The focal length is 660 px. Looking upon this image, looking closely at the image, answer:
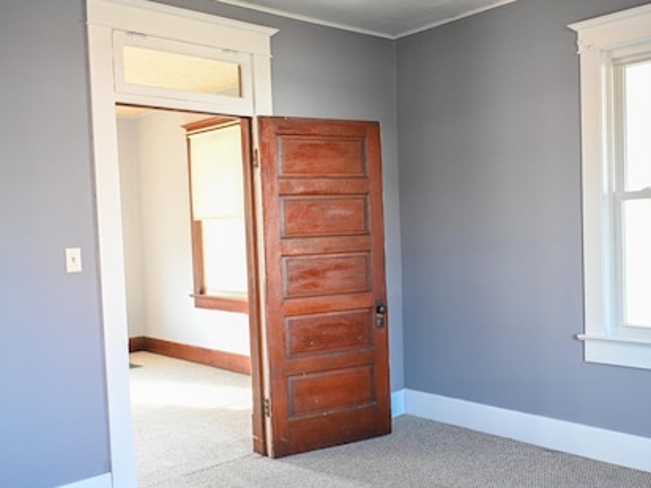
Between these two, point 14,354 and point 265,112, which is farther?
point 265,112

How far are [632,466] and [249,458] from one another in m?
2.22

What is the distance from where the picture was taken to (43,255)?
11.0 feet

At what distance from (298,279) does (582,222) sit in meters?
1.73

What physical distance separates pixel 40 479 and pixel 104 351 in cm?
66

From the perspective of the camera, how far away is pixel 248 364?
6375 millimetres

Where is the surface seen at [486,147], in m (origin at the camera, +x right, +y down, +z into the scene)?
(1.04, -0.63, 4.22)

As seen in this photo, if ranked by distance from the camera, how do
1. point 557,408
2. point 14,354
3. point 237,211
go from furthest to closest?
point 237,211
point 557,408
point 14,354

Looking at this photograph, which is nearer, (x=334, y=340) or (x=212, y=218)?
(x=334, y=340)

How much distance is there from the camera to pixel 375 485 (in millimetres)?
3517

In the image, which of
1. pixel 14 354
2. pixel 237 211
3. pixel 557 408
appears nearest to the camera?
pixel 14 354

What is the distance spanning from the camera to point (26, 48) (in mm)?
3303

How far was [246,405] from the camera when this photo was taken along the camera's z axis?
534cm

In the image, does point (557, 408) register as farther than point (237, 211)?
No

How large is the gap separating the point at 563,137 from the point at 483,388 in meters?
1.70

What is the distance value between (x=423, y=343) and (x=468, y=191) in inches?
45.9

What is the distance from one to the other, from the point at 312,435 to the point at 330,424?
0.43 feet

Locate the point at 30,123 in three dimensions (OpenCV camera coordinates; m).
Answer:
(-1.39, -0.57, 3.31)

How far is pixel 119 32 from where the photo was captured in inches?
140

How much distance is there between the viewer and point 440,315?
4.60m

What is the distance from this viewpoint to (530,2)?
3.93m

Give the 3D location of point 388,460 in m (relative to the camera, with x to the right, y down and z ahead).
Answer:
(0.37, 1.28, 3.88)

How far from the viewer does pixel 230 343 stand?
6.67 m
